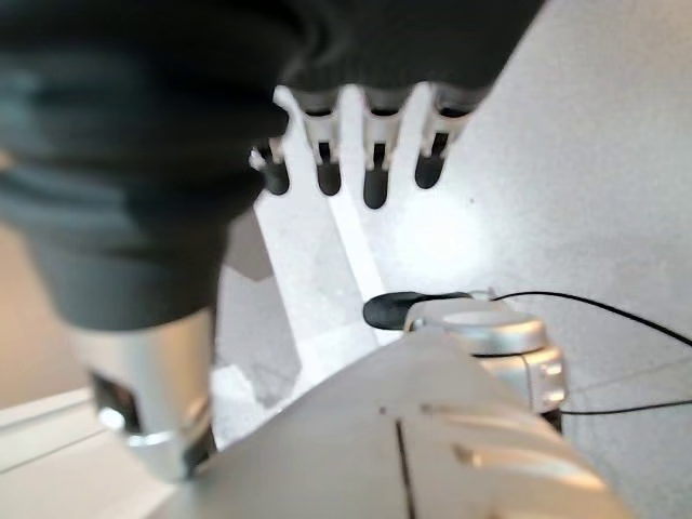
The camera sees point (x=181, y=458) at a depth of 8 centimeters.
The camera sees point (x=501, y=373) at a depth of 23 centimeters.
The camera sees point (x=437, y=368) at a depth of 15 centimeters.
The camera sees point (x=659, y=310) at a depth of 51 centimeters.
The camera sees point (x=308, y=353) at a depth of 65 centimeters.
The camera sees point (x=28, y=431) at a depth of 44 centimeters.
